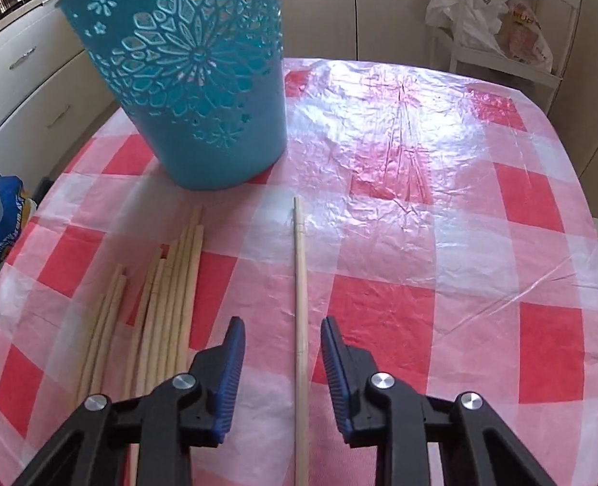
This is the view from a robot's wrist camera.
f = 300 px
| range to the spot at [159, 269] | 16.4 cm |
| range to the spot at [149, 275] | 16.3 cm |
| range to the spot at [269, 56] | 13.8 cm |
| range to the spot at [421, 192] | 17.8 cm |
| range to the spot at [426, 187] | 18.0 cm |
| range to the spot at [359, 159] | 19.9 cm |
